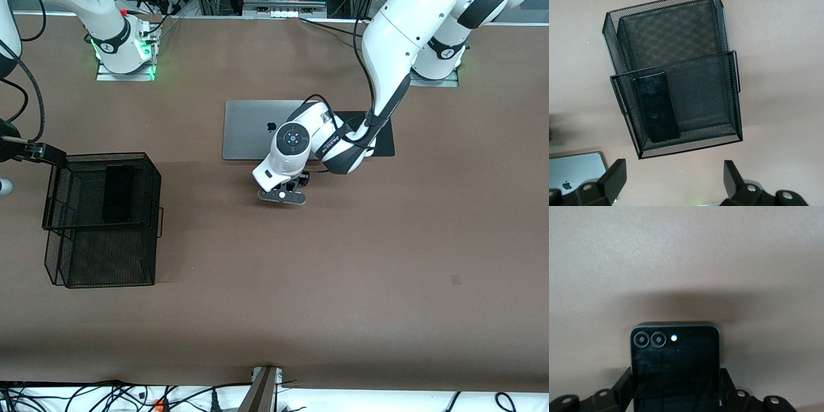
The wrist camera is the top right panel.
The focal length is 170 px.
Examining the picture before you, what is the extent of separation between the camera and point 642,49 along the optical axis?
0.45 metres

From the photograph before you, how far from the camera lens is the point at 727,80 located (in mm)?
386

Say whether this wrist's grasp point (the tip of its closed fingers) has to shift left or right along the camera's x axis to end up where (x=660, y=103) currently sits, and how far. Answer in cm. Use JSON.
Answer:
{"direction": "left", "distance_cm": 4.9}

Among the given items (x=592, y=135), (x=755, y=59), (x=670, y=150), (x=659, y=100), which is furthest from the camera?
(x=592, y=135)

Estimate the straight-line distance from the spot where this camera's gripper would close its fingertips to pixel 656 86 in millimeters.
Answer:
214

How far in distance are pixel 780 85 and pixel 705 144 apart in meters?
0.30

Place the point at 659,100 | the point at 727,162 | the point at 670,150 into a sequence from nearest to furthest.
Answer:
the point at 727,162
the point at 659,100
the point at 670,150

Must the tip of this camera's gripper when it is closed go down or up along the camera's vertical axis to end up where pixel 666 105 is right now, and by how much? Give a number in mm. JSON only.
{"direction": "up", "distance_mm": 56}

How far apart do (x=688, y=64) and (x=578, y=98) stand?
14.53 inches

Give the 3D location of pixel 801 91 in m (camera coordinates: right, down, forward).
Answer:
(0.346, -0.037, 0.500)

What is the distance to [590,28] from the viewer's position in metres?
0.44

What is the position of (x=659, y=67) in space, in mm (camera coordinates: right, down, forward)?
(-57, -74, 336)

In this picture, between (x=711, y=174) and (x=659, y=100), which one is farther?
(x=711, y=174)

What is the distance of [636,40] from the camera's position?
0.45 metres

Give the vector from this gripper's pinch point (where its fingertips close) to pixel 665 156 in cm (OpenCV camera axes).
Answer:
(-6.2, 12.0, 40.0)

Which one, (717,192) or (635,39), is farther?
(717,192)

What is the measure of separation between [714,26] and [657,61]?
17.9 cm

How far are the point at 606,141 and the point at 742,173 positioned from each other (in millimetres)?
479

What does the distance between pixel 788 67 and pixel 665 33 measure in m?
0.36

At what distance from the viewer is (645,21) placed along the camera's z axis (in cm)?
43.3

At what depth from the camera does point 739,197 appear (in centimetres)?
9.6

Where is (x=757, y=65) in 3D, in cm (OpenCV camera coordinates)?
(20.1, -11.0, 47.6)

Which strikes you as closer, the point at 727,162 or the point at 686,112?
the point at 727,162

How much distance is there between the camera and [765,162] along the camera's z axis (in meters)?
0.58

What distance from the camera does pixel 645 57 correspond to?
1.513ft

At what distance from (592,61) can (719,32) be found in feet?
1.17

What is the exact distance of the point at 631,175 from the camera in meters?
0.59
